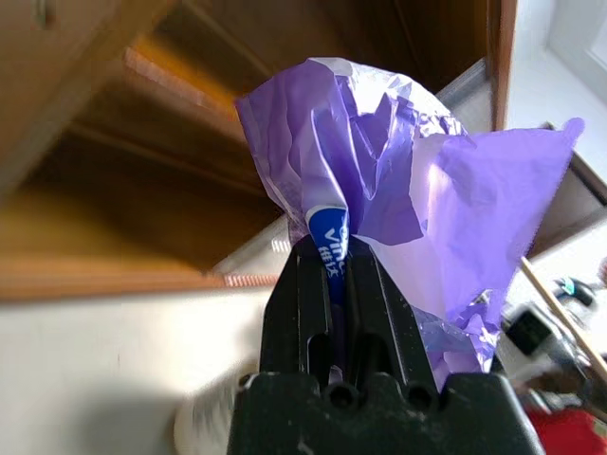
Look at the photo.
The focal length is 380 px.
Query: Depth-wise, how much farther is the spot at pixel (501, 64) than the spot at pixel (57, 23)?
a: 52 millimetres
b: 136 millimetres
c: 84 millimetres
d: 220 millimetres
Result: b
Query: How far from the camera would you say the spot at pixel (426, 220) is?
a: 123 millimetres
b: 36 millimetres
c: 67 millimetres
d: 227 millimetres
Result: a
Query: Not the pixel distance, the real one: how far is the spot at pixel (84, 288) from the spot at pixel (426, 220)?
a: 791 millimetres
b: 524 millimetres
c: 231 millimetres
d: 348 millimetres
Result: c
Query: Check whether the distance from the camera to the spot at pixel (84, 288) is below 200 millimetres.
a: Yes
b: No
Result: b
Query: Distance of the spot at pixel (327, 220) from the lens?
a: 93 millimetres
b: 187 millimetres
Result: a
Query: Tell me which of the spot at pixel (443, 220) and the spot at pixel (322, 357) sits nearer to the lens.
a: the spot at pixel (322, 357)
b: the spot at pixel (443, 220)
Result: a
